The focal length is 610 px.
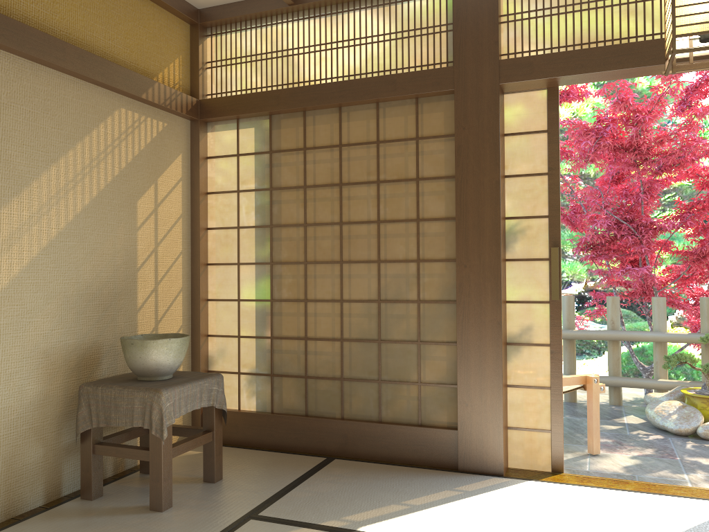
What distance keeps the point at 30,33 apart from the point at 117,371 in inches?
73.2

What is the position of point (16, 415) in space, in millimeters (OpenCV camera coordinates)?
(-1632, 725, 2969)

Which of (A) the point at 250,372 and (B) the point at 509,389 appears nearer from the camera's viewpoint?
(B) the point at 509,389

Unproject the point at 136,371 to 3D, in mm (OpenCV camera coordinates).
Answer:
(-1136, 549, 3194)

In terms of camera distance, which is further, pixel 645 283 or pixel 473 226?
pixel 645 283

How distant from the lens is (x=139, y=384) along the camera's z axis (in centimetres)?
313

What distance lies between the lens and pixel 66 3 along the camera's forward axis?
3.28m

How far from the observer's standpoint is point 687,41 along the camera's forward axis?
80.9 inches

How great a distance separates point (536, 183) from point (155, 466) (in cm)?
258

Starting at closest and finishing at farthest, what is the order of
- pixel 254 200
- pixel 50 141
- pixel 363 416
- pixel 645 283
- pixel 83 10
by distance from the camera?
pixel 50 141
pixel 83 10
pixel 363 416
pixel 254 200
pixel 645 283

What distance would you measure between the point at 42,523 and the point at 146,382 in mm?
768

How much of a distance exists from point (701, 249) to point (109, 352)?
211 inches

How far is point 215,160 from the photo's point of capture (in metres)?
4.30

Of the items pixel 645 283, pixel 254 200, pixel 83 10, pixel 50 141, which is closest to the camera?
pixel 50 141

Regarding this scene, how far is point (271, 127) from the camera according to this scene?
13.6 feet

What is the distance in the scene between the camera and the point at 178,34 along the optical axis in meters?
4.16

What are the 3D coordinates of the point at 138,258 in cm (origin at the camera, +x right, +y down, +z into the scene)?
(-133, -5, 377)

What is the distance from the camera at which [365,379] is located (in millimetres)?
3869

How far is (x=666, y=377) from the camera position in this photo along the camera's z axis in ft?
18.6

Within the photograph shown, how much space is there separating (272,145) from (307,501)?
2.28m

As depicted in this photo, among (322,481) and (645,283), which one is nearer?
(322,481)

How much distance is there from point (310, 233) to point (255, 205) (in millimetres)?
459

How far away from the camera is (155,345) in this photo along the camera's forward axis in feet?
10.3
